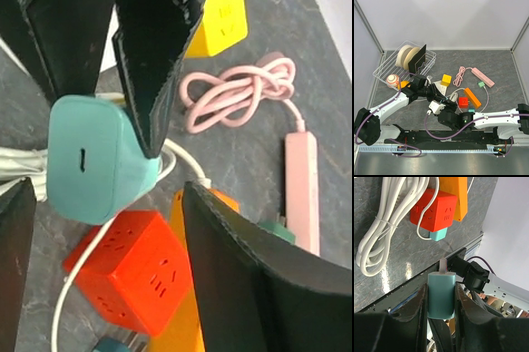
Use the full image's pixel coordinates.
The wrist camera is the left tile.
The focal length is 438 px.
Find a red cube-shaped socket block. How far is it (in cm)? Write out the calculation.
Position in the image: (132, 272)
Endpoints: (99, 243), (182, 301)
Span in the image = sqrt((182 - 99)^2 + (301 - 243)^2) = 101 px
Real span ≈ 7.0 cm
Depth = focal length * real span / span in the image = 438 * 7.0 / 101 = 30.4 cm
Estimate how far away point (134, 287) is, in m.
0.28
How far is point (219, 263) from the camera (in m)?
0.10
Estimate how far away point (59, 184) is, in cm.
15.8
